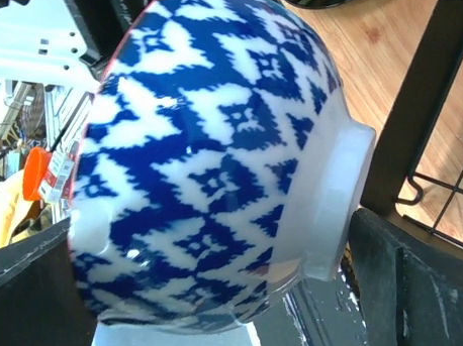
Prompt: What width must the gripper clear to close on the blue-patterned bowl at pixel column 227, row 147? Round it.
Response: 7 centimeters

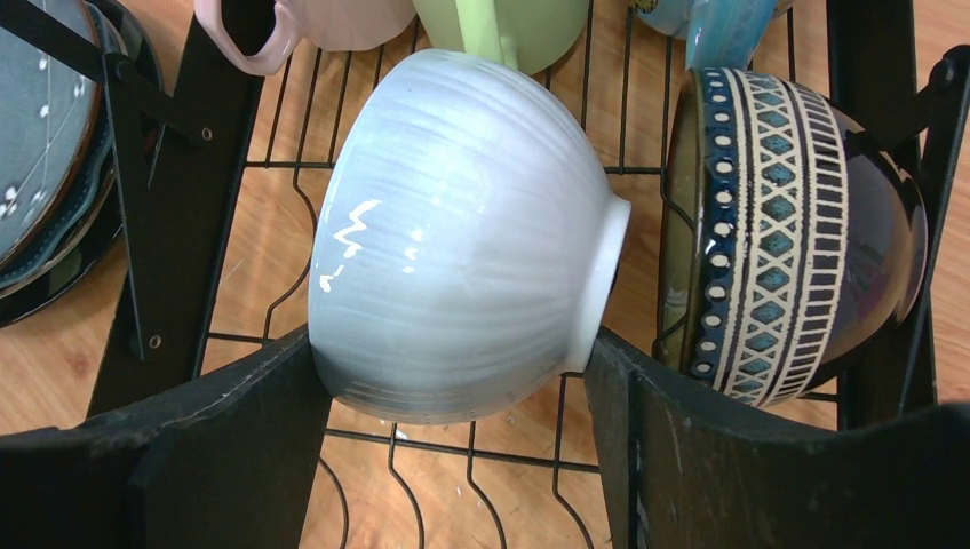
Prompt: What width must the gripper clear to close on the white bowl at pixel column 476, row 216? Round it.
Response: 7 centimeters

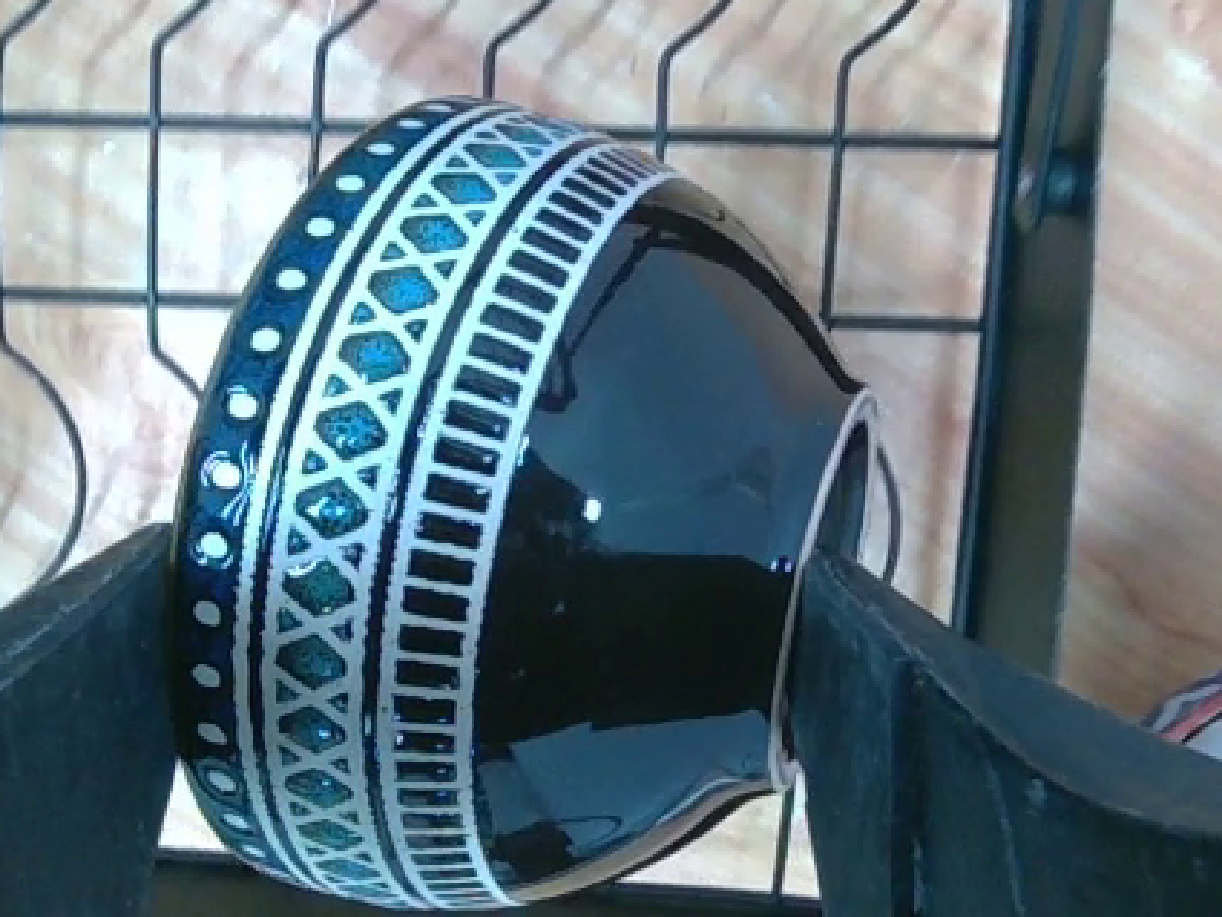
Prompt: What width must the gripper clear to close on the patterned bowl at pixel column 527, row 461? Round it.
Response: 7 centimeters

